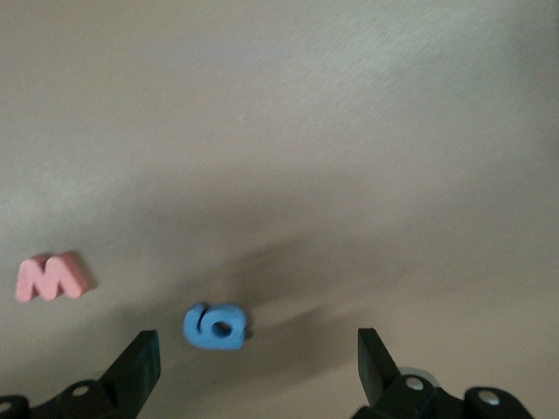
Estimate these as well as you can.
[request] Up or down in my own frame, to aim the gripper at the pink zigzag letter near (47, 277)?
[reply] Up.
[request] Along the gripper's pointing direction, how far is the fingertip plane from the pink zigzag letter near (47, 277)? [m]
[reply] 0.020 m.
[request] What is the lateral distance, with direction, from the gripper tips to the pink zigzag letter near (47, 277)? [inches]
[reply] Left: 4.5 in.
